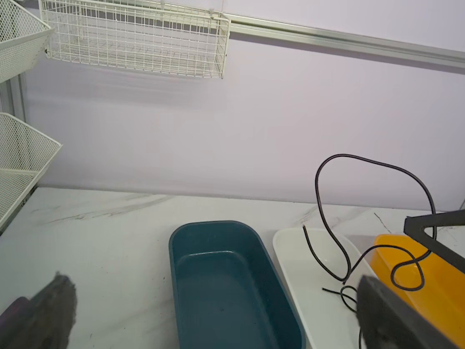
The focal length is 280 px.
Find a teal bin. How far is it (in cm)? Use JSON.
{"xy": [241, 339], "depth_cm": 40.8}
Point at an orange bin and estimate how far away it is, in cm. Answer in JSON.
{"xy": [456, 305], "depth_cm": 51.4}
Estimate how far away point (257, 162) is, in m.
0.70
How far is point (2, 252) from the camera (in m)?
0.48
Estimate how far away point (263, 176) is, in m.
0.72
